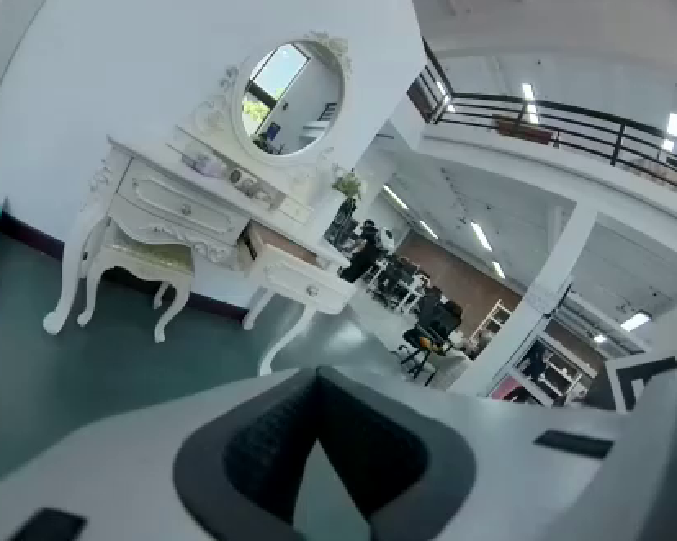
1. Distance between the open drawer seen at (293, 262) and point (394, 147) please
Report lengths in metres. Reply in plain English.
The open drawer seen at (293, 262) and point (394, 147) sit about 3.8 meters from each other.
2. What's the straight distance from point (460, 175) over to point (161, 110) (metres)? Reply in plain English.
distance from point (460, 175) to point (161, 110) is roughly 3.7 meters
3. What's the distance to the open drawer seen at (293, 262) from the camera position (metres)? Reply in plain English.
From where the picture was taken, the open drawer seen at (293, 262) is about 0.7 meters away.
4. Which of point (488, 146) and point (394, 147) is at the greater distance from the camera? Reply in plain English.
Of point (488, 146) and point (394, 147), the one farther from the camera is point (394, 147).
